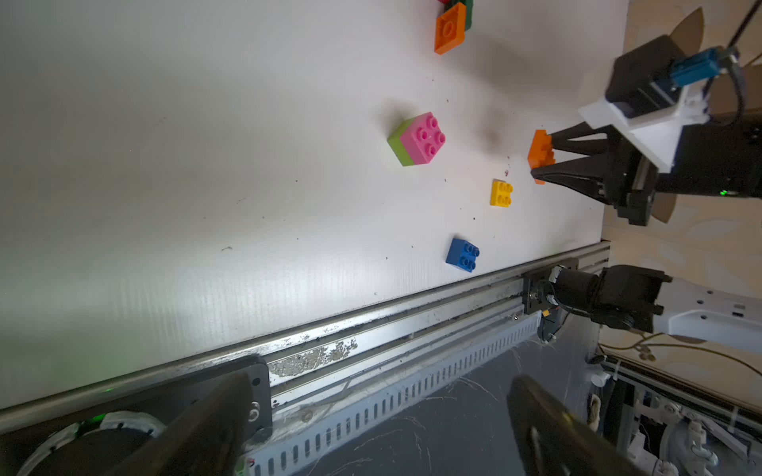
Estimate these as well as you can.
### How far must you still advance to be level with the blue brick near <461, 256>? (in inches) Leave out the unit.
8.5

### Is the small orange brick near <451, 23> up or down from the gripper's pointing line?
up

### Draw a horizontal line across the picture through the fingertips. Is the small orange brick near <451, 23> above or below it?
above

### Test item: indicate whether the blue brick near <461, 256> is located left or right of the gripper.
right

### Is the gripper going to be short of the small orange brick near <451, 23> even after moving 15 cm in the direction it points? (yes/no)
yes

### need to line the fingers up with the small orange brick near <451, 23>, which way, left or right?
right

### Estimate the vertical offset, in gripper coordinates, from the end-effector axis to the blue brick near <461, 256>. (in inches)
3.1 down

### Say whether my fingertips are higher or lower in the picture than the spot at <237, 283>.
lower

